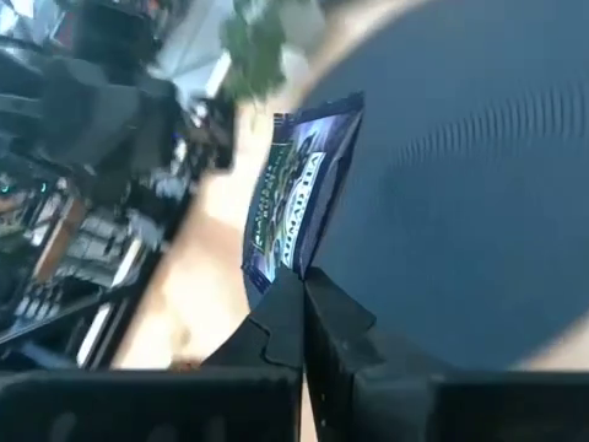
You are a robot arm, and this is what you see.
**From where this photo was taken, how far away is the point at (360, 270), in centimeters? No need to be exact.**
33 centimeters

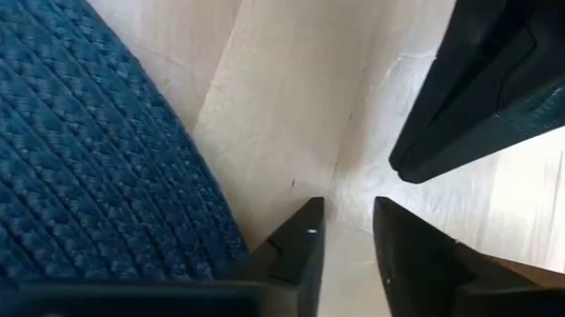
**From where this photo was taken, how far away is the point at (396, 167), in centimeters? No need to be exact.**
12 centimeters

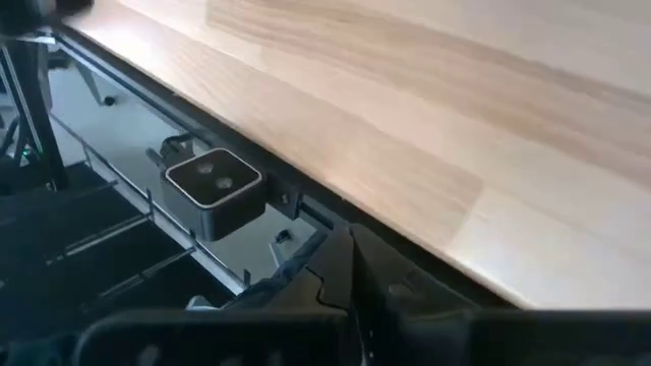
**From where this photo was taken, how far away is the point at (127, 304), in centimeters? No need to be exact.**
187 centimeters

